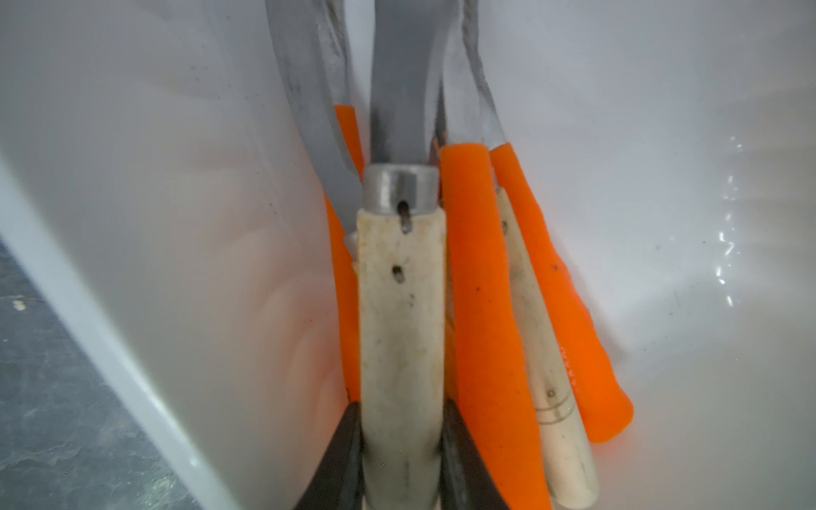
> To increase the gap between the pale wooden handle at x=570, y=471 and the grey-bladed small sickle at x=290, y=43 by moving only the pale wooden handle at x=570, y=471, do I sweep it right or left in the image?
Right
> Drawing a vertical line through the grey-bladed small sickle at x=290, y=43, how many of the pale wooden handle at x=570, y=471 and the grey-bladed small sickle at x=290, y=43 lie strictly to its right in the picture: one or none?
One
